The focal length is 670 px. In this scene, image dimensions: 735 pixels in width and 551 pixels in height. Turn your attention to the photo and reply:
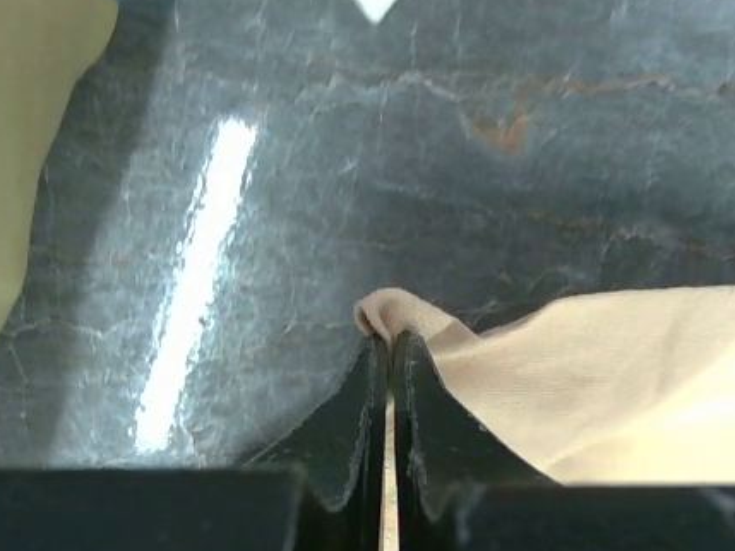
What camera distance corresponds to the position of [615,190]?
0.673ft

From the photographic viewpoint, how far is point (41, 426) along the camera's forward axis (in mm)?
220

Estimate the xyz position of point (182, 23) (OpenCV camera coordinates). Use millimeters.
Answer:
(-52, -71, 188)

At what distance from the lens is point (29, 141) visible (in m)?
0.14

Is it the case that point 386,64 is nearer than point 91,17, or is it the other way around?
point 91,17

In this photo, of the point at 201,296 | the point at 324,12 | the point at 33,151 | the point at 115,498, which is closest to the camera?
the point at 115,498

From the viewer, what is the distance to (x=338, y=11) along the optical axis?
0.19 meters

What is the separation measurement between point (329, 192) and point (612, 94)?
90mm

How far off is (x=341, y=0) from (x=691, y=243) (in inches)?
5.20

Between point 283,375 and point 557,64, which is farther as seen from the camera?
point 283,375

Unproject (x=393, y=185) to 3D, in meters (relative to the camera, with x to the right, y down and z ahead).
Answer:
(0.008, -0.027, 0.203)

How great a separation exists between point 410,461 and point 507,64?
0.477 ft

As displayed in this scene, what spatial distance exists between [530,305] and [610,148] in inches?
2.17

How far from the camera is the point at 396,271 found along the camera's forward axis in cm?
21.0

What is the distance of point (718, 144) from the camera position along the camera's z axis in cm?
20.2

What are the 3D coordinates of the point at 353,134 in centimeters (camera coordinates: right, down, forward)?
(-0.4, -4.2, 19.8)

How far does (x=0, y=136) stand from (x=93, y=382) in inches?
4.15

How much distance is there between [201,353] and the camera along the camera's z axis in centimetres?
21.5

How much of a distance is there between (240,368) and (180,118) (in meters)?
0.08

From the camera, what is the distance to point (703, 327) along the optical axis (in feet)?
0.69

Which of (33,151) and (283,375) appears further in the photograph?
(283,375)

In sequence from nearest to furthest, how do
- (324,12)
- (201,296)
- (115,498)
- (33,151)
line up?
(115,498)
(33,151)
(324,12)
(201,296)

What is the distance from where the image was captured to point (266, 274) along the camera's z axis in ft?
0.69
